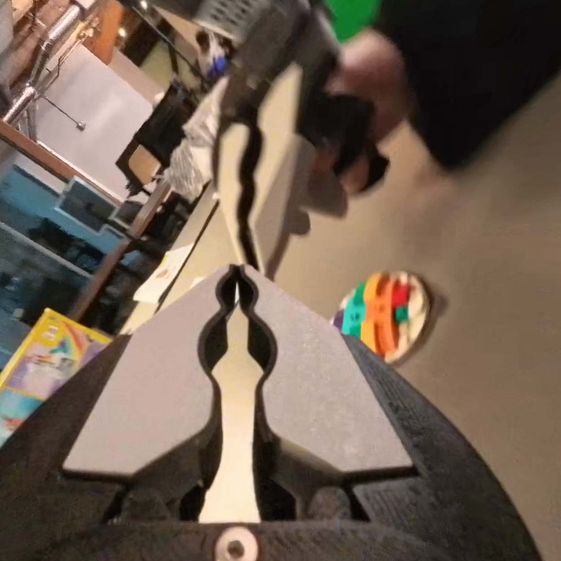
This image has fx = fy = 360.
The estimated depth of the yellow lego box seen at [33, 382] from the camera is 414 mm.
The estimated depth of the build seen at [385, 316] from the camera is 204 mm.
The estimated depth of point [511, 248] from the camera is 187 mm.
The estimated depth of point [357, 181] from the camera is 246 mm.
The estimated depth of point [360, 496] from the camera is 60 mm.
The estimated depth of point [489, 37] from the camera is 218 mm.
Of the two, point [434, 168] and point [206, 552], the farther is point [434, 168].
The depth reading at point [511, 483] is 131 mm.
